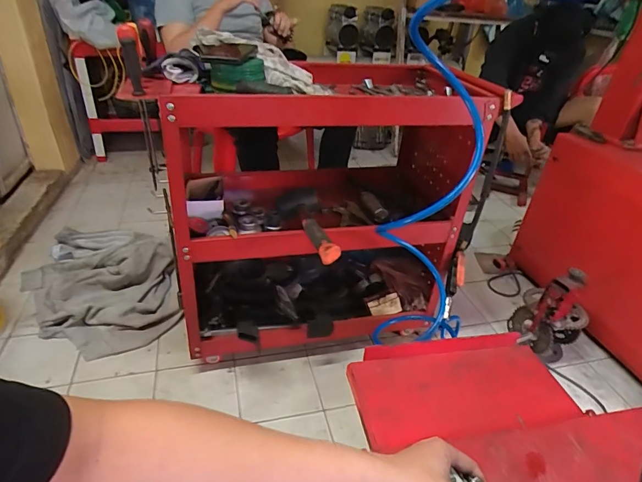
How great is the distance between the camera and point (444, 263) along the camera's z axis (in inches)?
42.37

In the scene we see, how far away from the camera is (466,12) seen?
7.622ft

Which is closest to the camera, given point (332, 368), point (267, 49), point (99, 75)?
point (267, 49)

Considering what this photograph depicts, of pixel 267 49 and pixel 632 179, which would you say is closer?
pixel 267 49

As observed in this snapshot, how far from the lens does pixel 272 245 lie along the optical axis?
2.913 feet

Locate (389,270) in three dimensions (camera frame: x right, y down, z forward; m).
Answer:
(0.198, 0.086, 1.174)

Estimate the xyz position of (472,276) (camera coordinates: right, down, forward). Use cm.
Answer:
(56.6, 13.2, 153.2)

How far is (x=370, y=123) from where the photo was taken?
2.609 feet

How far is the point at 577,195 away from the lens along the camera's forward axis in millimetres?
1303

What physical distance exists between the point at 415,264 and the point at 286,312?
0.401 metres

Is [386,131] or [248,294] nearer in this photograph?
[248,294]

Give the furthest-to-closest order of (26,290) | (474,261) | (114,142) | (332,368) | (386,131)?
(386,131) → (114,142) → (474,261) → (26,290) → (332,368)

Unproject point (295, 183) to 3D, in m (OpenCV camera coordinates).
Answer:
(-0.074, -0.171, 1.221)

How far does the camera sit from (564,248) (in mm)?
1358

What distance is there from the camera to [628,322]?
1.173m

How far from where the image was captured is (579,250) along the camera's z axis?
131.4cm

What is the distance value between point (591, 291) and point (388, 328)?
2.224ft

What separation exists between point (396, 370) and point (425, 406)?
0.252ft

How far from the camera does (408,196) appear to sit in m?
1.195

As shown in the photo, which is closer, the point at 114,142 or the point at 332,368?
the point at 332,368

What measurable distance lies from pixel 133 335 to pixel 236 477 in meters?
0.926

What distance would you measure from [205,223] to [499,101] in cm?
68.4

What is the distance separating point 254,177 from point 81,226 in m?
0.765
